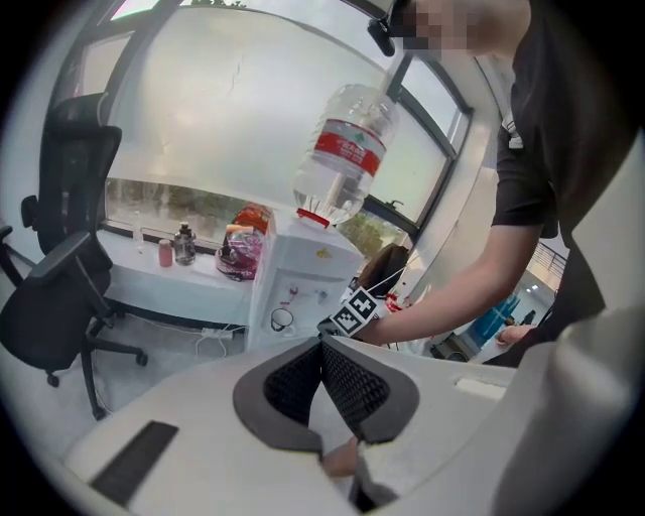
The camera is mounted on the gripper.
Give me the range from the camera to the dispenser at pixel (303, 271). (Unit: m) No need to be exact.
It's about 0.45 m away.
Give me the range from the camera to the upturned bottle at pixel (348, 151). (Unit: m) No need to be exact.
It's about 0.36 m away.
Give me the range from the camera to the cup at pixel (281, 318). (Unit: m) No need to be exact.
It's about 0.56 m away.
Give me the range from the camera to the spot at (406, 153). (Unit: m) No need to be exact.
It's about 0.96 m away.
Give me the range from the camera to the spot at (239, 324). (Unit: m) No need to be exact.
It's about 0.84 m away.
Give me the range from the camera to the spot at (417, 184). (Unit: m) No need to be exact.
It's about 1.12 m away.
